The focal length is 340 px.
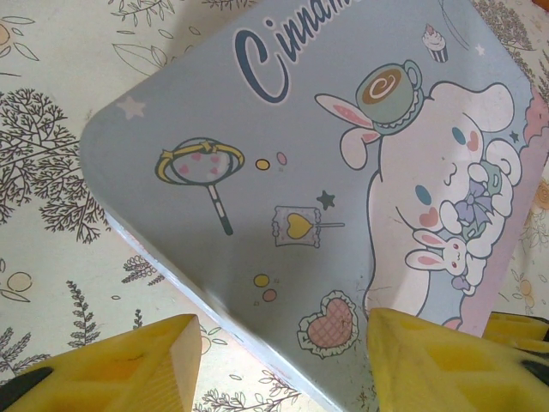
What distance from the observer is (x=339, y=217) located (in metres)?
0.107

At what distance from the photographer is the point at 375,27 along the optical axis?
4.97 inches

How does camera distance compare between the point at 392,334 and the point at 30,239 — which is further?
the point at 30,239

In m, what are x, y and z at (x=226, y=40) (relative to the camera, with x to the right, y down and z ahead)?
(-0.016, -0.052, 0.104)

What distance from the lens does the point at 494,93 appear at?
0.145m

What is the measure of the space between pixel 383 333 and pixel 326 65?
0.087m

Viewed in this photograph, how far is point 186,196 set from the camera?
9.1cm

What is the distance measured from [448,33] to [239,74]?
0.321 ft

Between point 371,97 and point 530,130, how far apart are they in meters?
0.086

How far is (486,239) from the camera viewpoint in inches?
5.12

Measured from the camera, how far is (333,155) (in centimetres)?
11.0

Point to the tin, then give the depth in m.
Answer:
[257, 171], 0.100 m

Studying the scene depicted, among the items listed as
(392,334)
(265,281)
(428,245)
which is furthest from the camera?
(428,245)

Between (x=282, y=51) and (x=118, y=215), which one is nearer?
(x=118, y=215)

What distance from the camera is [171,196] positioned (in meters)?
0.090

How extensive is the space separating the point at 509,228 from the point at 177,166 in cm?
13.2

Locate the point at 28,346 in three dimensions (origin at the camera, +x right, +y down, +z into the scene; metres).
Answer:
(-0.090, 0.051, 0.120)

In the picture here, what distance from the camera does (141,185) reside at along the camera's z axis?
88mm
